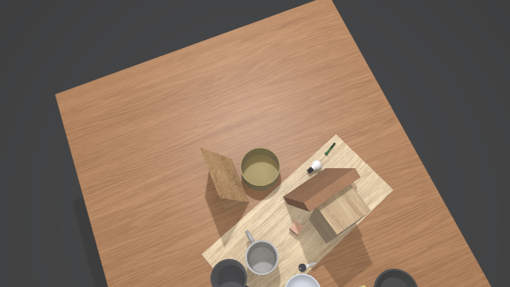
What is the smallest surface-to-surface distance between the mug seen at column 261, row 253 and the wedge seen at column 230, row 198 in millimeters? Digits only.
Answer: 72
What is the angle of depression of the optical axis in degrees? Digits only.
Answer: 71
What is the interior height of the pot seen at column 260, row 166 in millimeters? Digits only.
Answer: 55
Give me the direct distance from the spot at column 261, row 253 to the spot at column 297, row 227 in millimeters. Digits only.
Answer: 112
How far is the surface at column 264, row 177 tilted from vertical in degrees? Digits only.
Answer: 90
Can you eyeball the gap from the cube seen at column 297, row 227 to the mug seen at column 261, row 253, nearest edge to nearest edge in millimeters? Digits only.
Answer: 66
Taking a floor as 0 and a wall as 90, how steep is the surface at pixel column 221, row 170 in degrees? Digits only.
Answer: 70
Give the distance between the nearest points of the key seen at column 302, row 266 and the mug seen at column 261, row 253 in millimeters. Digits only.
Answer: 57
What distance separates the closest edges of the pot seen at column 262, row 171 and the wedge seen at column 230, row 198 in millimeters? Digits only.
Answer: 7
